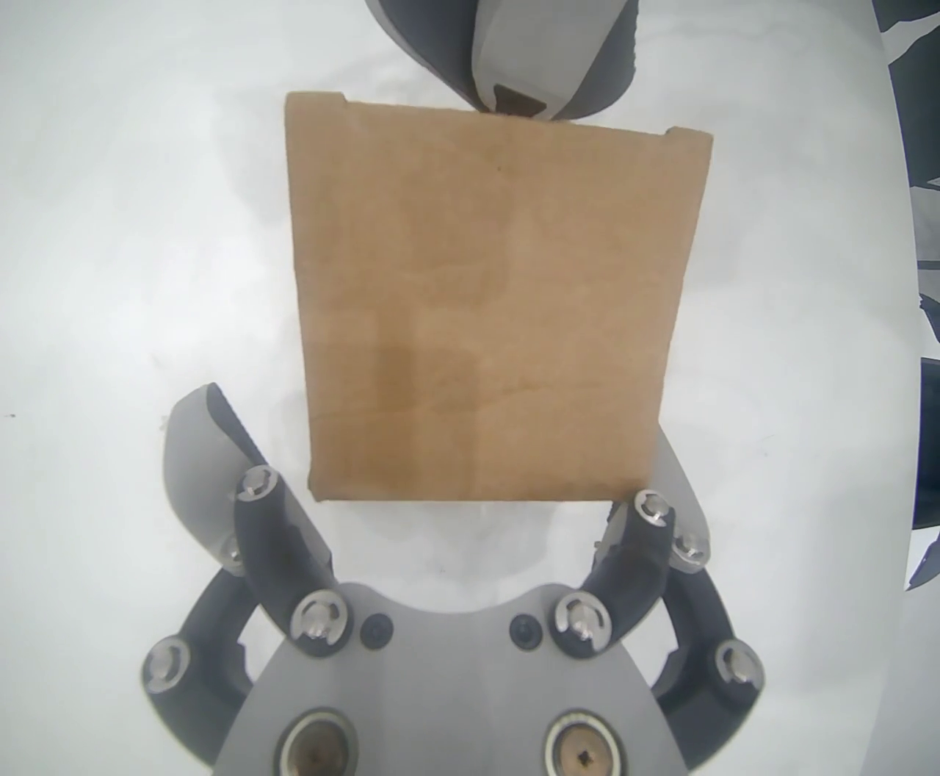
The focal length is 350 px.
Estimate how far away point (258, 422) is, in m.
0.155
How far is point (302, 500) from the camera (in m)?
0.156
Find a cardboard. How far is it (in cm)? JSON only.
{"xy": [490, 273], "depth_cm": 6.9}
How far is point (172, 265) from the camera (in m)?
0.154
